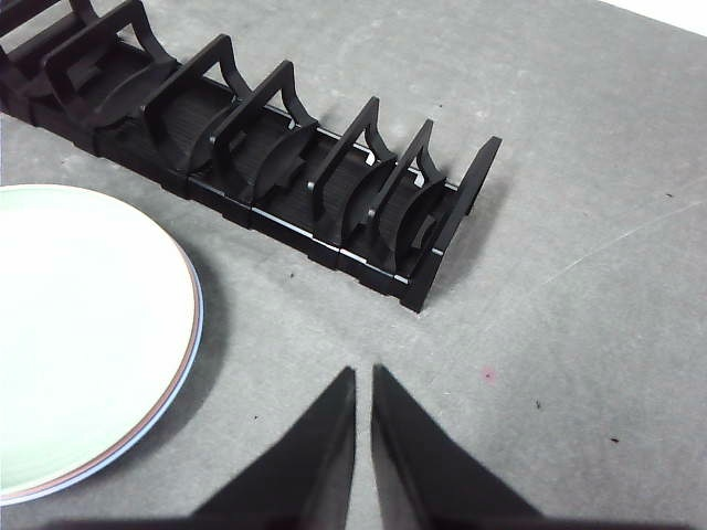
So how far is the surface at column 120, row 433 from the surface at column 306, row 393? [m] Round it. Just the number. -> 0.11
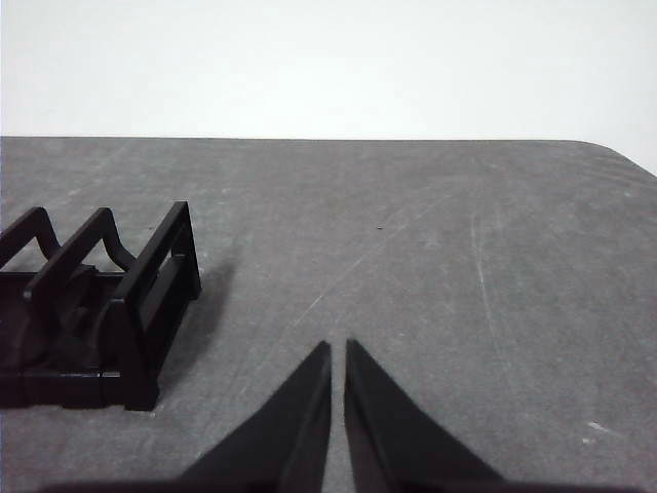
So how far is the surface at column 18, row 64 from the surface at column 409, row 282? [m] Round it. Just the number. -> 0.65
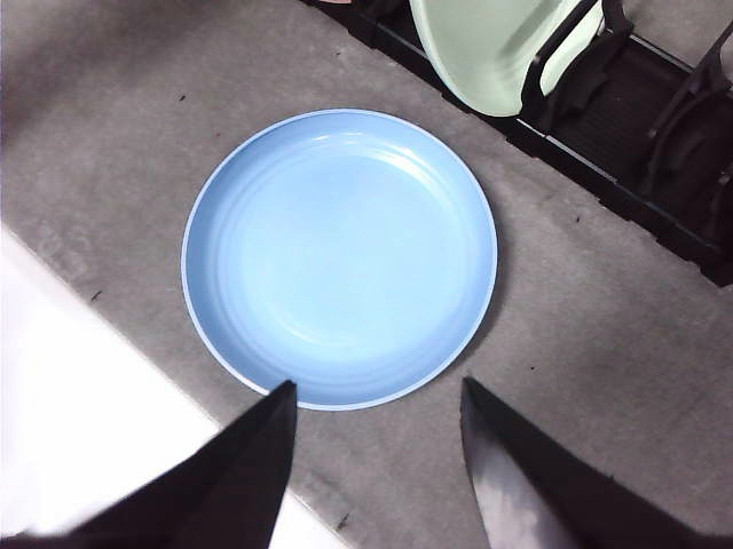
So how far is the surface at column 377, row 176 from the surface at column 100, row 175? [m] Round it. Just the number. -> 0.20
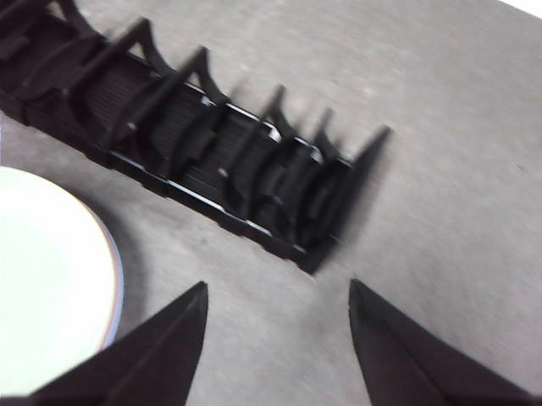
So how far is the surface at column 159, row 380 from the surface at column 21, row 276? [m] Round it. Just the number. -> 0.26
